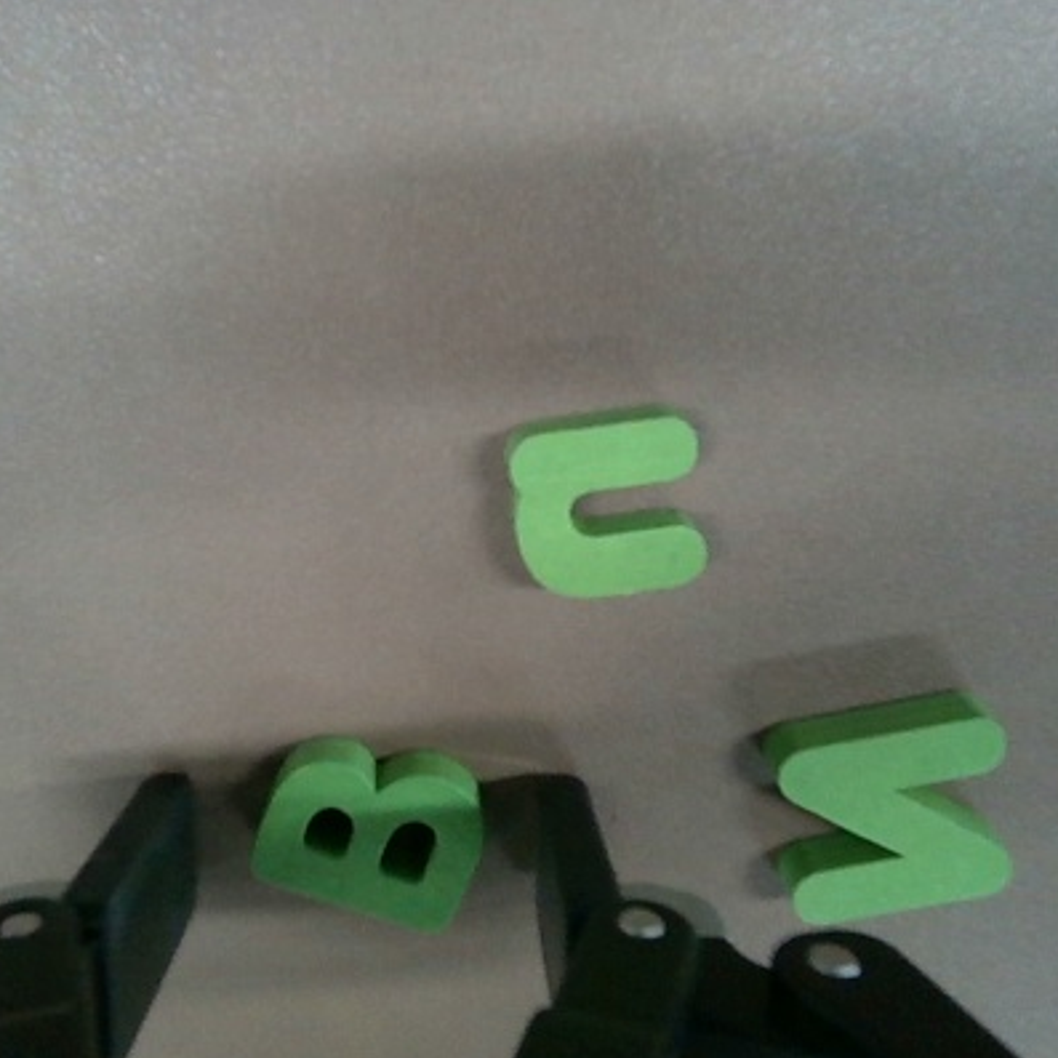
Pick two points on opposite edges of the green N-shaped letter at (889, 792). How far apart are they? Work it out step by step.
True size ~ 3.0 cm
Opposite edges: (874, 707), (909, 906)
Size in pixels = sqrt((909 - 874)**2 + (906 - 707)**2) = 202 px
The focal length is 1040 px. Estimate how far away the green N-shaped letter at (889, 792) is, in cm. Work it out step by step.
Depth = focal length * true size / size in pixels = 1040 * 3.0 / 202 = 15.4 cm
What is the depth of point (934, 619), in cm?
14.7
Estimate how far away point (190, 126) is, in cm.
13.0
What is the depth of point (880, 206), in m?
0.132
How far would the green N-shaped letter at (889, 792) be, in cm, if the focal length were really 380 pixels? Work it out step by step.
Depth = focal length * true size / size in pixels = 380 * 3.0 / 202 = 5.6 cm
